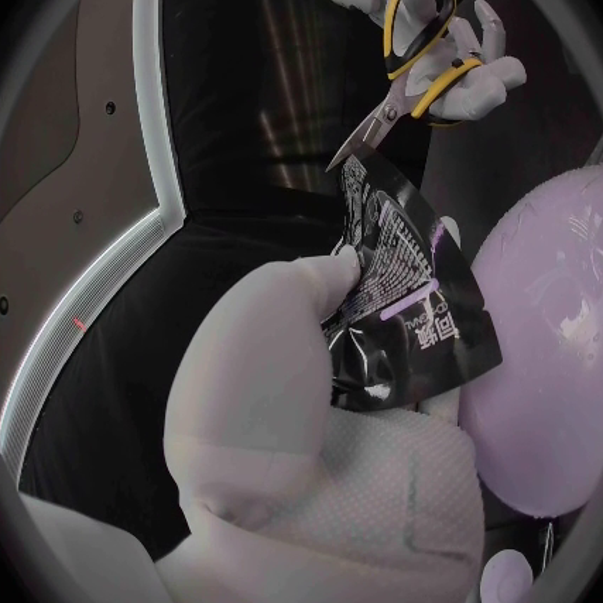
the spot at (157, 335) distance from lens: 75.5 cm
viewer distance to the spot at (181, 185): 125.5 cm
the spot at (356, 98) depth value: 79.0 cm
